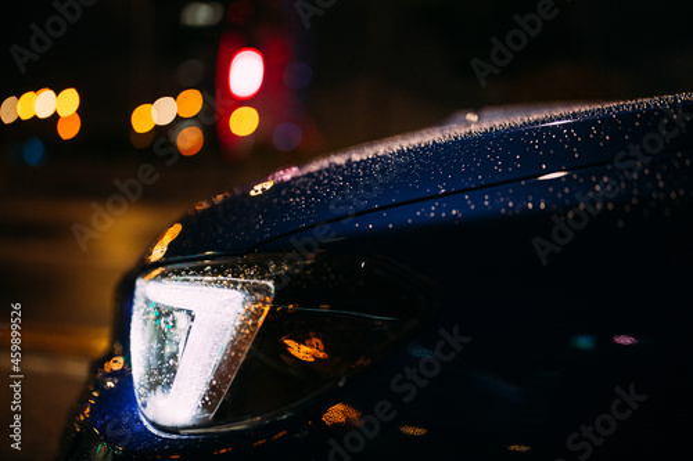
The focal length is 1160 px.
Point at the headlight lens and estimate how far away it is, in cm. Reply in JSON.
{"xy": [275, 357], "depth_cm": 171.3}
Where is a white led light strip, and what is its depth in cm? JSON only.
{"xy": [196, 344], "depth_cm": 177.6}
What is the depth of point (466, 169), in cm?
178.8
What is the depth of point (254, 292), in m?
1.741
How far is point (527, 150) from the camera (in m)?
1.803
